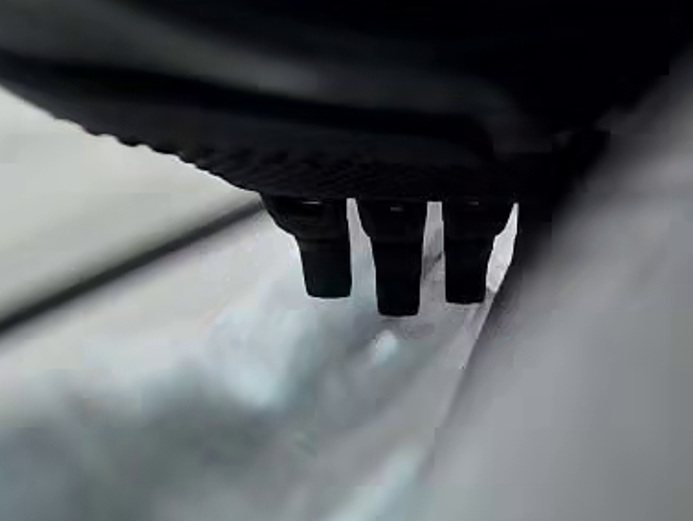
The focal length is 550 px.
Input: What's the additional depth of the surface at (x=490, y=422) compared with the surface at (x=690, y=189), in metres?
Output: 0.07 m
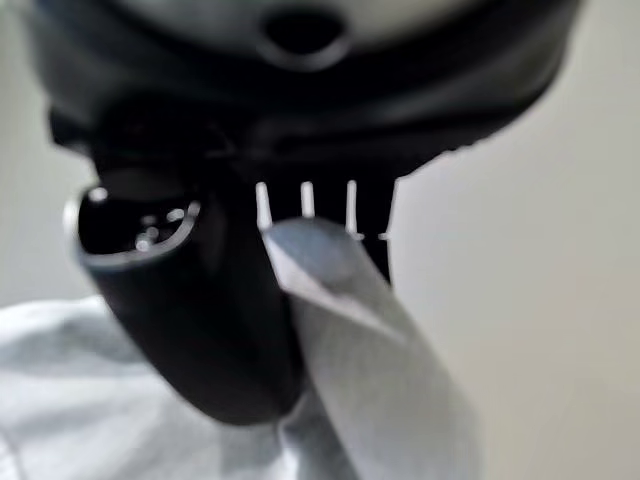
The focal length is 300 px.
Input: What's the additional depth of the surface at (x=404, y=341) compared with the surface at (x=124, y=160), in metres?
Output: 0.04 m
